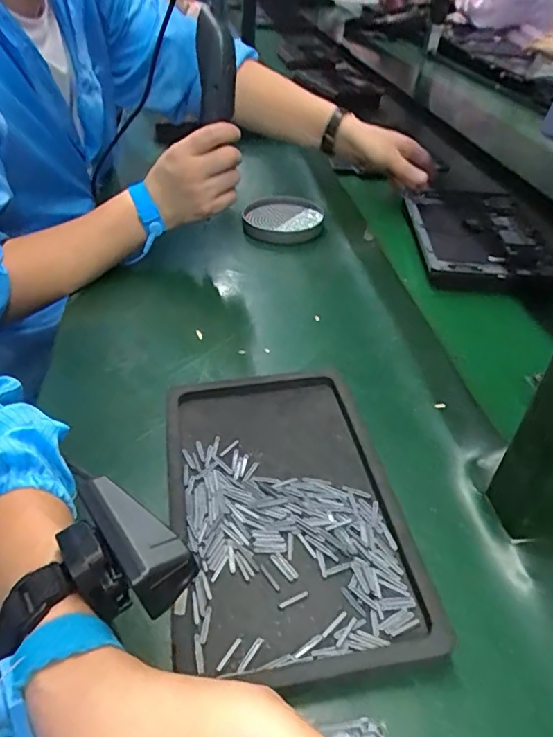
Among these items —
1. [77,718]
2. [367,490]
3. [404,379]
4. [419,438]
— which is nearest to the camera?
[77,718]

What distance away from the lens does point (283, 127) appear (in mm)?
839

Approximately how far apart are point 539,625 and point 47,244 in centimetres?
60.0

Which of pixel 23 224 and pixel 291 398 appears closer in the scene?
pixel 291 398

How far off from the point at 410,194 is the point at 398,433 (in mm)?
505

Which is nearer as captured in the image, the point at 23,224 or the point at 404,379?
the point at 404,379

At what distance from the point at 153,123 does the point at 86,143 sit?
0.298 meters

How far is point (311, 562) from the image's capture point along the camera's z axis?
0.339 m

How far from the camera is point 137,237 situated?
0.620m

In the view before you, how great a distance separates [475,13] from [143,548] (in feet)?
6.362

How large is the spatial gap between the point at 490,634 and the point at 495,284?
1.405 ft

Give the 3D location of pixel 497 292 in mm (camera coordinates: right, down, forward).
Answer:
(265, -91, 630)

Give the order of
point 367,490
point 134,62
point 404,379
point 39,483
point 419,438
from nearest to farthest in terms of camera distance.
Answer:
point 39,483
point 367,490
point 419,438
point 404,379
point 134,62

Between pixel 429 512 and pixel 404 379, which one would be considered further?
pixel 404 379

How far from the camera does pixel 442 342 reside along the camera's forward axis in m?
0.538

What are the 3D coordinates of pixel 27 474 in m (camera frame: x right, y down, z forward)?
(-0.138, 0.059, 0.292)

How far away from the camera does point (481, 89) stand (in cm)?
150.1

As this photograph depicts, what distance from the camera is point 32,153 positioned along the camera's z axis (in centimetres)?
62.0

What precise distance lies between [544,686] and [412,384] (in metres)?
0.253

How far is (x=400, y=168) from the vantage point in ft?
2.490

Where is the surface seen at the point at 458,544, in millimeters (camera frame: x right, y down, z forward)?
(126, 122, 364)

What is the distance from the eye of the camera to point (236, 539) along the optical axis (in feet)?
1.150

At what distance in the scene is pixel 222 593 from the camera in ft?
1.065
